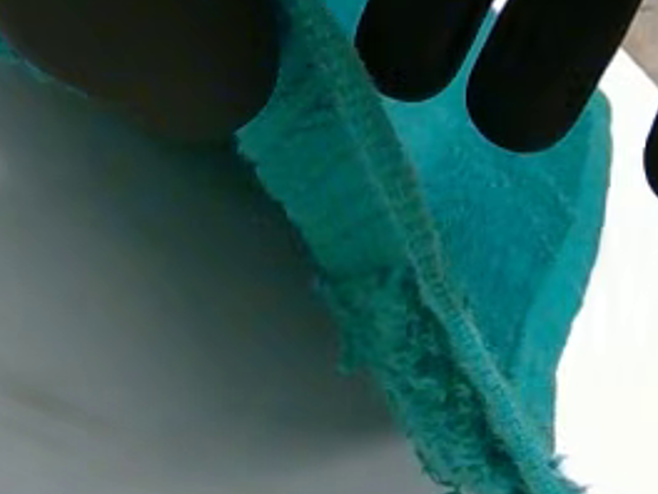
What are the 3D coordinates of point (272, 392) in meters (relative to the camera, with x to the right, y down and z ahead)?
(-0.011, 0.029, 0.198)

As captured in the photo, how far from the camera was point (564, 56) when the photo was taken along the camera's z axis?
0.414 ft

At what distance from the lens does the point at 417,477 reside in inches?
8.25

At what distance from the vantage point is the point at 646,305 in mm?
352

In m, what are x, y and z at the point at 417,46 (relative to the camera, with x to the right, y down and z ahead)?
(0.012, -0.027, 0.132)

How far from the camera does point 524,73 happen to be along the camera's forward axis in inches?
5.03

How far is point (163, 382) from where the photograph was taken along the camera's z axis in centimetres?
18.2

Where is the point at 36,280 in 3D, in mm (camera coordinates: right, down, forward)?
(-51, 6, 178)

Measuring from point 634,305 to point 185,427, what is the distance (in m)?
0.213

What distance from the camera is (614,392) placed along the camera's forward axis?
29.5 cm

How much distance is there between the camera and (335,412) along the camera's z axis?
0.206 m

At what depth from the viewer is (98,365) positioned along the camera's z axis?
17.5 centimetres

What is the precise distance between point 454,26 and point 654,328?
0.790 feet

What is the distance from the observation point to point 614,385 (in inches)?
11.69
